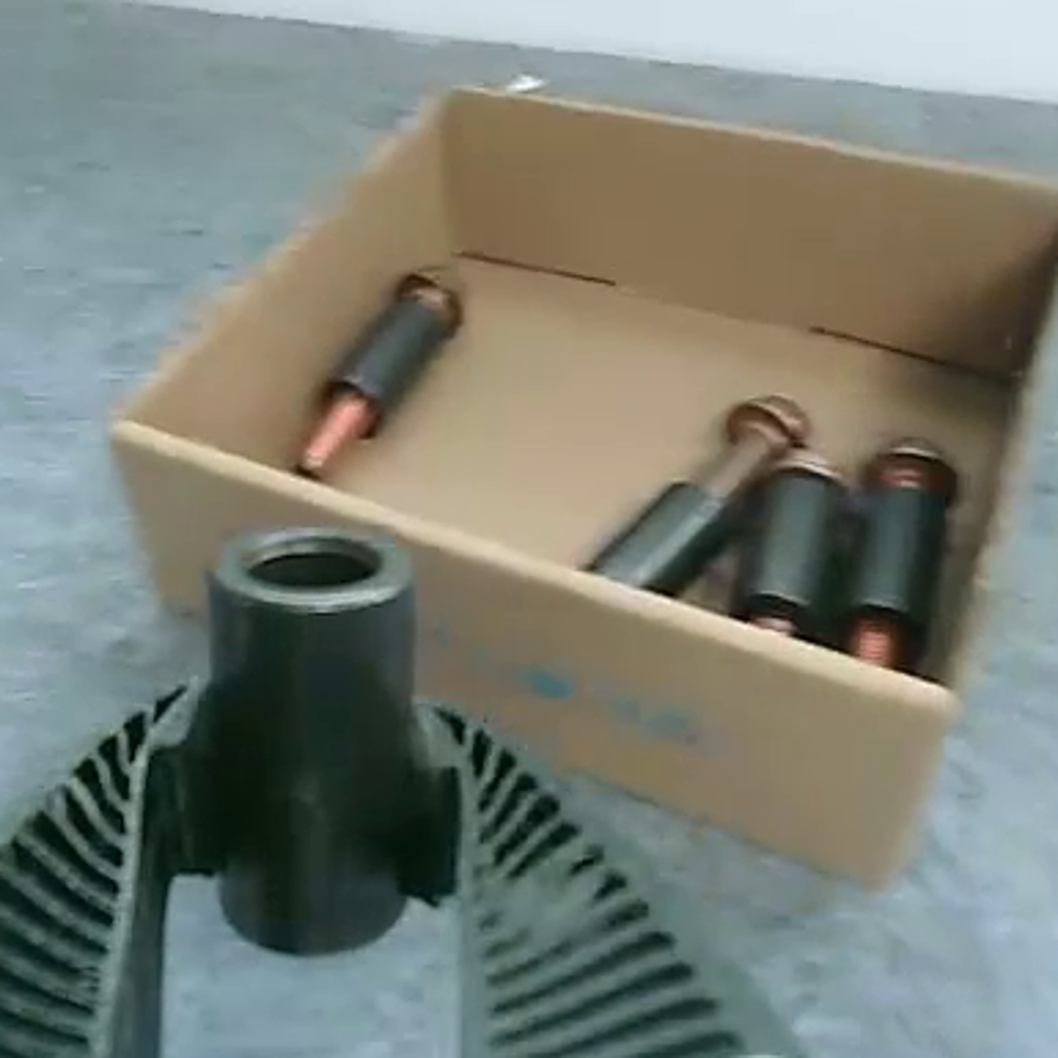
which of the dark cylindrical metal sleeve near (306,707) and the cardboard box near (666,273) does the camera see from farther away Measured from the camera, the farther of the dark cylindrical metal sleeve near (306,707) and the cardboard box near (666,273) is the cardboard box.
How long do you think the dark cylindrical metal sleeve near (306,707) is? The true length of the dark cylindrical metal sleeve near (306,707), not its pixel size, is 38mm.
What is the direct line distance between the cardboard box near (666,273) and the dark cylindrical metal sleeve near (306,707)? Measured point to point, the cardboard box near (666,273) and the dark cylindrical metal sleeve near (306,707) are 247mm apart.
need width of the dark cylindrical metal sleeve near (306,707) The real-world width of the dark cylindrical metal sleeve near (306,707) is close to 19mm.
